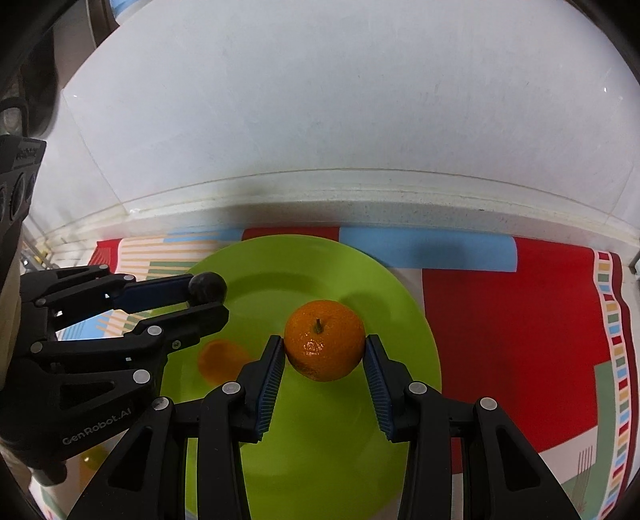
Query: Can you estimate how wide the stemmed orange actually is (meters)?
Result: approx. 0.036 metres
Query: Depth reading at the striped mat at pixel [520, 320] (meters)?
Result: approx. 0.140 metres
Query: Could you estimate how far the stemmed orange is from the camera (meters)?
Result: approx. 0.099 metres
